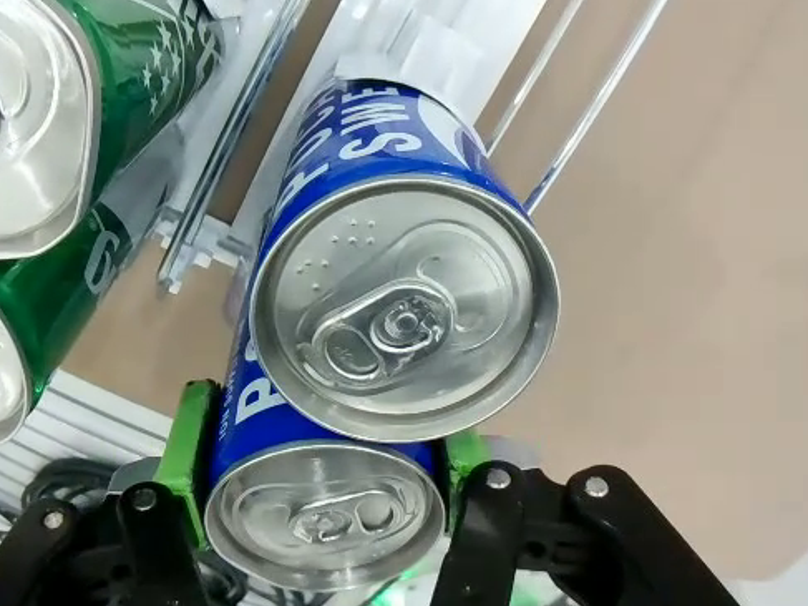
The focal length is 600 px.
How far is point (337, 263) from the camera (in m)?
0.087
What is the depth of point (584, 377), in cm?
28.1
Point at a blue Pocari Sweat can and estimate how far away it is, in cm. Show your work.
Position in the image: (405, 301)
Endpoints: (269, 226), (556, 317)
Size in the image = √((556 − 269)² + (317 − 226)²) = 301 px
True size ≈ 4.6 cm
Distance from the camera = focal length × true size / size in the image = 600 × 4.6 / 301 = 9.2 cm
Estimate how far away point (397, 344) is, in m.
0.091
